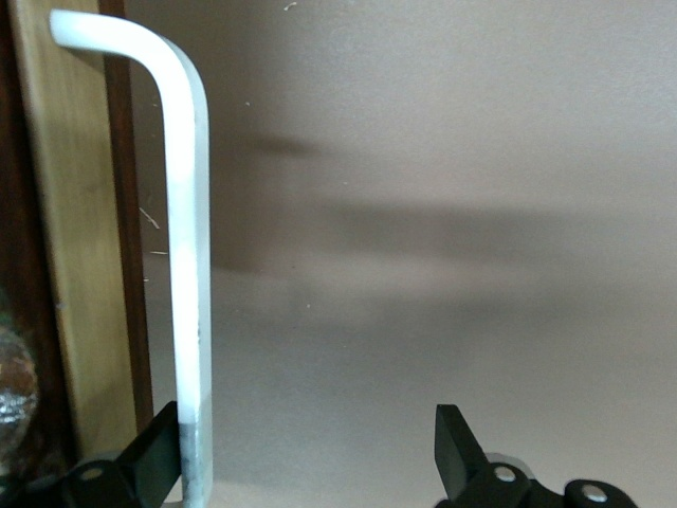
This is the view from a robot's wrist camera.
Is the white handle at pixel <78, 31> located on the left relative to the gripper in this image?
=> yes
